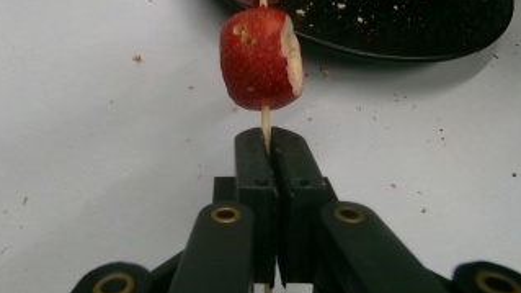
Q: How far from the camera would you say the red fruit at (260, 46) is? Round it. Tell me briefly.
A: Maybe 9 centimetres.
Q: Quick one: is the red fruit at (260, 46) under 4 centimetres wide? (Y/N)
A: Y
Q: What distance separates the black textured plate from the camera? Round it. Answer in a sentence.
A: The camera is 22 centimetres from the black textured plate.
